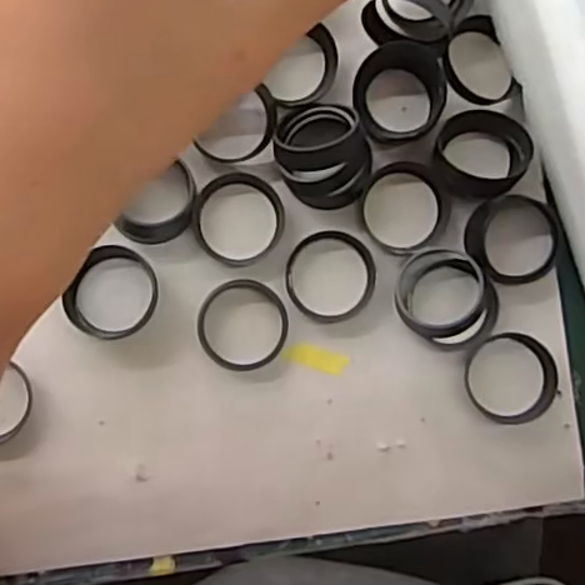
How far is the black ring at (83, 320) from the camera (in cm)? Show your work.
Edge pixels: (61, 296), (159, 296)
Actual size ≈ 4.6 cm
Apparent size = 159 − 61 = 98 px
Focal length ≈ 770 px
Distance from the camera = focal length × actual size ÷ apparent size = 770 × 4.6 ÷ 98 = 36.1 cm
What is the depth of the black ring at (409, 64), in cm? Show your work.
Edge pixels: (399, 41), (399, 143)
Actual size ≈ 5.0 cm
Apparent size = 143 − 41 = 102 px
Distance from the camera = focal length × actual size ÷ apparent size = 770 × 5.0 ÷ 102 = 37.7 cm
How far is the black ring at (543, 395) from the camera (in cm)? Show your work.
Edge pixels: (462, 376), (558, 376)
Actual size ≈ 4.7 cm
Apparent size = 558 − 462 = 96 px
Distance from the camera = focal length × actual size ÷ apparent size = 770 × 4.7 ÷ 96 = 37.7 cm
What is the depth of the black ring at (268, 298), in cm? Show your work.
Edge pixels: (196, 325), (289, 325)
Actual size ≈ 4.5 cm
Apparent size = 289 − 196 = 93 px
Distance from the camera = focal length × actual size ÷ apparent size = 770 × 4.5 ÷ 93 = 37.3 cm
